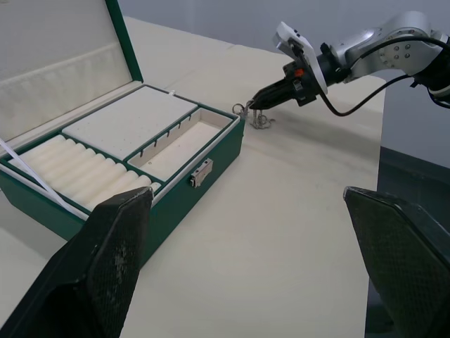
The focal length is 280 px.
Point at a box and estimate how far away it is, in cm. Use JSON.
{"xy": [97, 133], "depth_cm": 30.6}
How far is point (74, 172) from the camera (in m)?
0.26
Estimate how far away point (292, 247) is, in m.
0.28
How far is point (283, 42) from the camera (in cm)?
35.3
